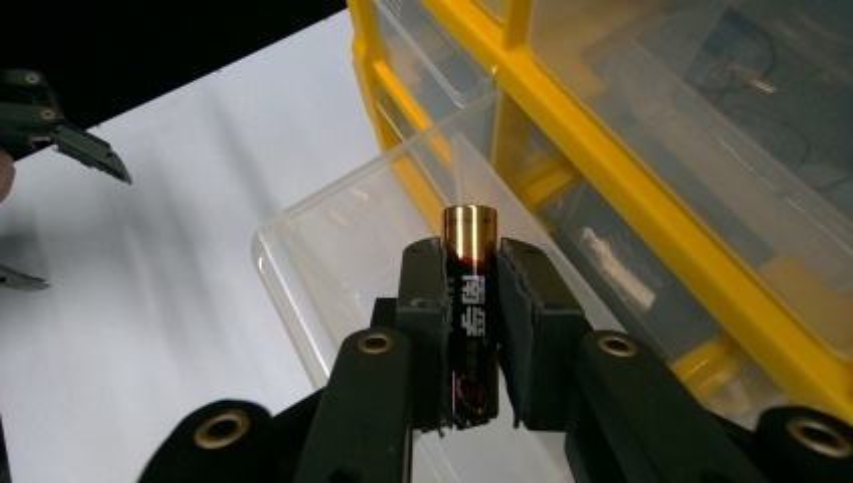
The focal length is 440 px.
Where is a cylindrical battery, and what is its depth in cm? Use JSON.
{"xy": [469, 218], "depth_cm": 10.2}
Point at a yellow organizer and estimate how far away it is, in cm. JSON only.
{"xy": [741, 226], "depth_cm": 10.0}
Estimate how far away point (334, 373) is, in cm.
6.2
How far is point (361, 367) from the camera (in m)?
0.063
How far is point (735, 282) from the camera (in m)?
0.103
